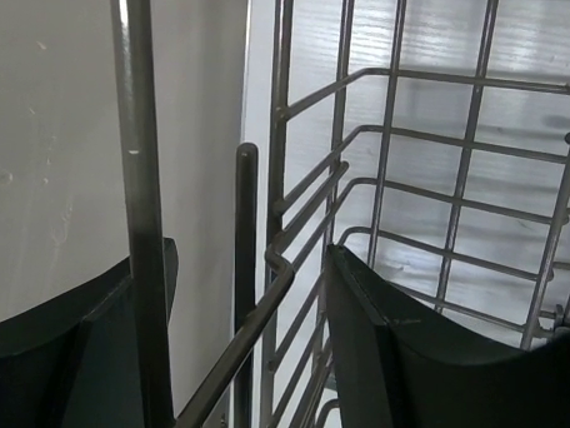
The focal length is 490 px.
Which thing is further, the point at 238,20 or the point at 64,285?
the point at 238,20

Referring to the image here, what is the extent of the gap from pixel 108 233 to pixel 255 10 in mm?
153

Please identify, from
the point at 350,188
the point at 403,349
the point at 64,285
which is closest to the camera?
the point at 403,349

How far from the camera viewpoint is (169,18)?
251 millimetres

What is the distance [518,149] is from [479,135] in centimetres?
2.2

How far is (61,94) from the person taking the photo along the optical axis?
0.654 ft

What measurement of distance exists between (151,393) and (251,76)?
248mm

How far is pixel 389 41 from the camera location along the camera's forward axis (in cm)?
25.8

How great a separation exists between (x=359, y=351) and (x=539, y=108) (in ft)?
0.669

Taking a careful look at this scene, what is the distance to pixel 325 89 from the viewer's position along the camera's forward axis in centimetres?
18.6

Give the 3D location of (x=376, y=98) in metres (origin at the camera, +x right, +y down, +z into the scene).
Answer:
(0.051, -0.064, 0.270)

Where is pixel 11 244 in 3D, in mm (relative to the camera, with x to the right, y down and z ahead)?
(-108, 12, 190)

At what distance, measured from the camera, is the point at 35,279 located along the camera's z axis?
0.669 ft

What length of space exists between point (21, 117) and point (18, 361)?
15.1cm

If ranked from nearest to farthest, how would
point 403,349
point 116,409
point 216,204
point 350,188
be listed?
point 403,349 < point 116,409 < point 350,188 < point 216,204

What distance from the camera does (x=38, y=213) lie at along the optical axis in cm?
19.9

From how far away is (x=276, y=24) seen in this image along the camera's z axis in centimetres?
13.0

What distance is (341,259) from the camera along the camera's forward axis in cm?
12.7

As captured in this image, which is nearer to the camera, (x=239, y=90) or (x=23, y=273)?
(x=23, y=273)

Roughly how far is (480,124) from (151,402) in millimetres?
231

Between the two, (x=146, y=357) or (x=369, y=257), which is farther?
(x=369, y=257)

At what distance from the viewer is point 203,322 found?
0.337m

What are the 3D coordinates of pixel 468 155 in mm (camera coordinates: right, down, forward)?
(96, -31, 259)
